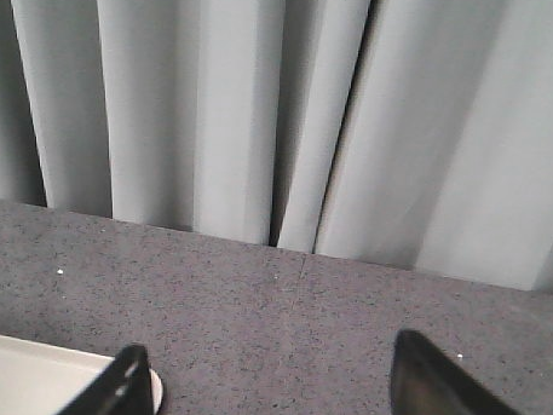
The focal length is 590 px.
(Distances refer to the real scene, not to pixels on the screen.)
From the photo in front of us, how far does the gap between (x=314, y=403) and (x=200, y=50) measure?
0.34 metres

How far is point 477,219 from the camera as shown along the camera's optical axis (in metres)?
0.64

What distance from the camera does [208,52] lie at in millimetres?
566

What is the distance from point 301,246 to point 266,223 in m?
0.05

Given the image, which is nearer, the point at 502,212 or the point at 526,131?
the point at 526,131

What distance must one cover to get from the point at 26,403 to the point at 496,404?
0.47 m

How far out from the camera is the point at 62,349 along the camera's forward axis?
50.7 cm

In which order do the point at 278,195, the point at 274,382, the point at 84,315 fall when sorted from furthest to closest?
the point at 278,195, the point at 84,315, the point at 274,382

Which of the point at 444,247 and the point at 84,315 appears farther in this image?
the point at 444,247

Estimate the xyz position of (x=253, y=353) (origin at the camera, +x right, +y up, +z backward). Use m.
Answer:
(-0.021, -0.133, -0.539)

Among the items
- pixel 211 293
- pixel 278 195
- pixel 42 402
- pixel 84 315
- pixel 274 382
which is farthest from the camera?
pixel 278 195

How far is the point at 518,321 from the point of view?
1.973 feet

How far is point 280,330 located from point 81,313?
0.19 metres

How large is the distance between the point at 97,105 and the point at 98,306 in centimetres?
22.6

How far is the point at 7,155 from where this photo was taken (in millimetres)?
688

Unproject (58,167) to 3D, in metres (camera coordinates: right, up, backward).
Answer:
(-0.251, 0.046, -0.685)

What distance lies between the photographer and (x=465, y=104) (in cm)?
58.2

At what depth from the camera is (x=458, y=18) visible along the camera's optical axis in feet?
1.72

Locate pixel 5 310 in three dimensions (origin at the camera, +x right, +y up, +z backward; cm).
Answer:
(-25.5, -9.7, -55.8)

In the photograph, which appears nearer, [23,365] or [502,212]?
[23,365]

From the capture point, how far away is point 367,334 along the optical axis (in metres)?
0.57

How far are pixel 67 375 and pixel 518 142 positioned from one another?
46.1cm

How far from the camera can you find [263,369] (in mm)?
525
